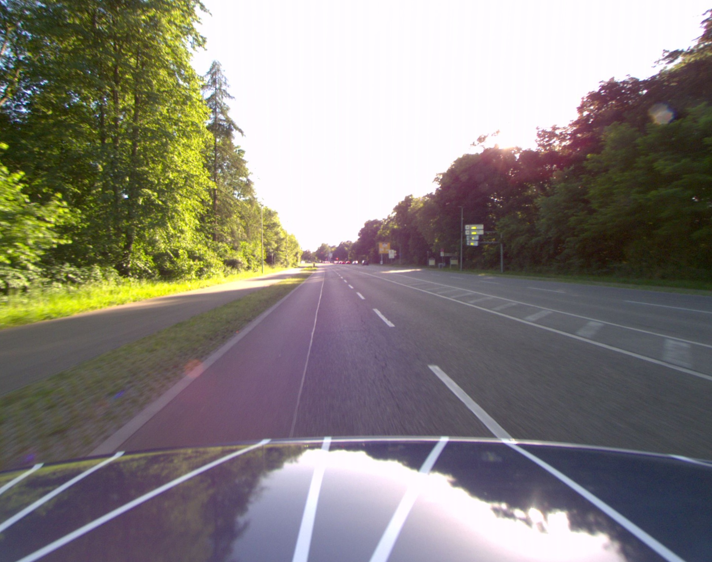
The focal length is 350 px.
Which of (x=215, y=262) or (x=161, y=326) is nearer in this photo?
(x=161, y=326)

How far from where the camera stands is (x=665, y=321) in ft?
30.3

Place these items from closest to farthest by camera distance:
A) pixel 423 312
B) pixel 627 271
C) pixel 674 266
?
pixel 423 312, pixel 674 266, pixel 627 271

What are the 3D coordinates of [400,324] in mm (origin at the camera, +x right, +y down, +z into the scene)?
(1097, 1103, 9147)

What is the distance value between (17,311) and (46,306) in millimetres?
1088

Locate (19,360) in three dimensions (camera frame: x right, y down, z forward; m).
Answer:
(-5.98, 1.41, 5.72)

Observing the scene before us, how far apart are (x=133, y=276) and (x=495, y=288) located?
19.1 m

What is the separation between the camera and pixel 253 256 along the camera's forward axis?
40082mm

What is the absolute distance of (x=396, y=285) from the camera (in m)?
22.6

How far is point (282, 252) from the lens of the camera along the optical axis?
66770 millimetres

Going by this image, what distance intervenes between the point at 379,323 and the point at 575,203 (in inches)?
931

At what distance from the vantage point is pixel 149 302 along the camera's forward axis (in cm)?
1382

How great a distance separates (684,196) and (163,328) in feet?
67.9

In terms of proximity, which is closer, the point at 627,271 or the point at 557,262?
the point at 627,271

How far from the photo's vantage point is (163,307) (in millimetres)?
12614

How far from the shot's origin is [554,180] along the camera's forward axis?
102 feet

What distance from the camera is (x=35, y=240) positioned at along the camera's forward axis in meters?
8.16

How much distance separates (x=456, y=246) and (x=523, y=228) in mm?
16594

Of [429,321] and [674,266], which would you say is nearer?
[429,321]

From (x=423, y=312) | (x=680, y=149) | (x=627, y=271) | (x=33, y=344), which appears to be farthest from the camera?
(x=627, y=271)

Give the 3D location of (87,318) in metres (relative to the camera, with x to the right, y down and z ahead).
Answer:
(-8.31, 1.15, 10.07)

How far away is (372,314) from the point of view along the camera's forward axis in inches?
417

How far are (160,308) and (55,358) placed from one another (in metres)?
6.82
